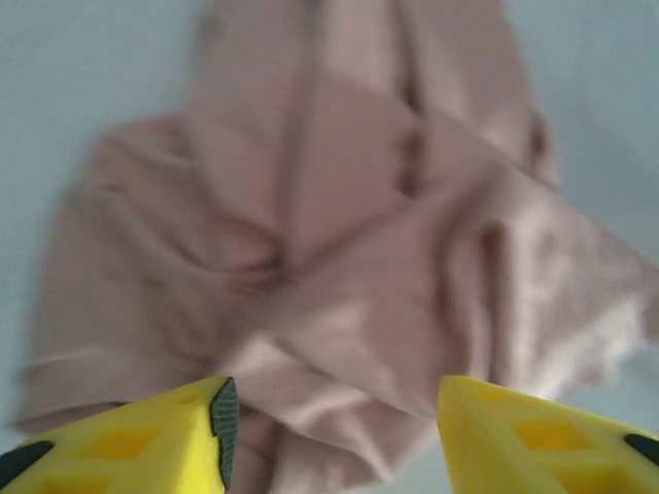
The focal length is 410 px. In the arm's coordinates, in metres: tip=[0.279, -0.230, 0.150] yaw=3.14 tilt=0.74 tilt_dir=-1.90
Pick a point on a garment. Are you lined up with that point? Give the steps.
Garment: pixel (344, 232)
Going straight down, the gripper lands at: (280, 373)
Error right in the picture ≈ 0.030 m
Error up in the picture ≈ 0.065 m
Picture right, in the arm's axes = (cos(yaw), sin(yaw)) = (cos(3.14), sin(3.14)) = (-1.000, 0.002)
Picture up, in the arm's axes = (-sin(yaw), cos(yaw)) = (-0.002, -1.000)
Move = error right × picture right + error up × picture up = 0.030 × (-1.000, 0.002) + 0.065 × (-0.002, -1.000) = (-0.030, -0.065) m
New position = tip + move = (0.279, -0.230) + (-0.030, -0.065) = (0.249, -0.295) m
Length of the move = √((-0.030)² + (-0.065)²) = 0.072 m
Lined up (within 0.02 m)? 0.072 ≥ 0.02, so no
